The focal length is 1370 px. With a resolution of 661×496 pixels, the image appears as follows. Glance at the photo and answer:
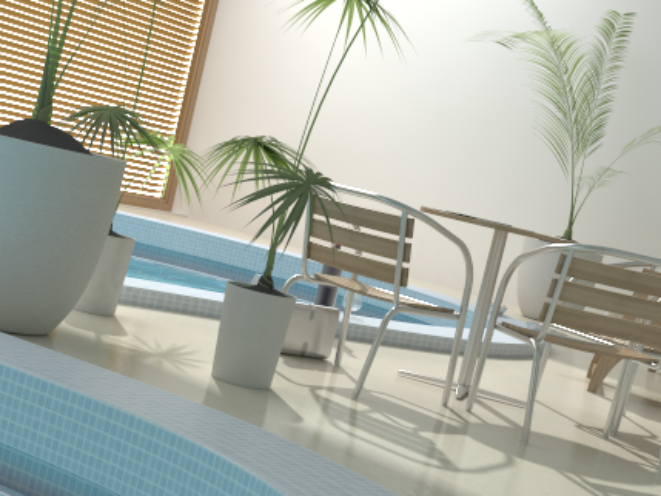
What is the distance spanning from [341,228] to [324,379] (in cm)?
58

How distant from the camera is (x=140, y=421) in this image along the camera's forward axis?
330 cm

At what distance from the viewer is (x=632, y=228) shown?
12146mm

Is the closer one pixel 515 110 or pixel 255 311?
pixel 255 311

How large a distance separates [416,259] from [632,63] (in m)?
2.69

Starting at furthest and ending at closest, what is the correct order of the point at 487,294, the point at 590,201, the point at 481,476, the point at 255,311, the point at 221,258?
1. the point at 590,201
2. the point at 221,258
3. the point at 487,294
4. the point at 255,311
5. the point at 481,476

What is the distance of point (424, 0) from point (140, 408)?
34.4 ft

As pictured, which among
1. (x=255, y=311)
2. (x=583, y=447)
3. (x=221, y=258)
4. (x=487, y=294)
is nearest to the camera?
(x=255, y=311)

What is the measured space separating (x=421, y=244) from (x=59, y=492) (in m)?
9.79

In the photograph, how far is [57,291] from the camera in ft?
14.8

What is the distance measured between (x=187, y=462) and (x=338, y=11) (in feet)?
36.5

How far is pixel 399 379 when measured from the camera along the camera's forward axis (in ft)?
18.7

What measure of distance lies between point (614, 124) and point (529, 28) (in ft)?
4.11

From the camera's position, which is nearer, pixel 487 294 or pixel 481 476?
pixel 481 476

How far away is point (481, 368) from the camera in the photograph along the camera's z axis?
525 cm

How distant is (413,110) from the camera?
13.4 metres

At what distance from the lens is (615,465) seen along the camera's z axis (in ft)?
15.8

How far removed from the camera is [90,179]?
4.46 meters

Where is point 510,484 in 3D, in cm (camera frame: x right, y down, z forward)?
(52, 69, 401)

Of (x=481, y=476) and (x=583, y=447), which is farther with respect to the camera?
(x=583, y=447)

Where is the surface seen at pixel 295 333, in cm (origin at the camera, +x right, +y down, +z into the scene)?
(-15, 35, 562)

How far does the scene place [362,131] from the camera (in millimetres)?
13643

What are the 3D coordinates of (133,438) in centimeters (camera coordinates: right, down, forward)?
(-48, 47, 331)
